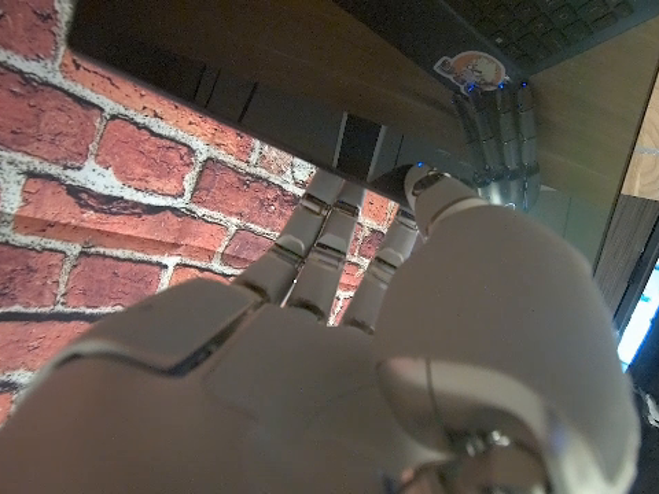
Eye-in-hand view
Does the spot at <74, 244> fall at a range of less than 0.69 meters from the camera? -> Yep
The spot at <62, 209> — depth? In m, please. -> 0.347 meters
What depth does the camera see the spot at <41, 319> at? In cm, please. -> 36.3 centimeters
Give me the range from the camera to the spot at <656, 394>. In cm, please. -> 109.0 centimeters
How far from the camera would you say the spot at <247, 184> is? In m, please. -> 0.441 meters
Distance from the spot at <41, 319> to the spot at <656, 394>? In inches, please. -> 75.3 inches
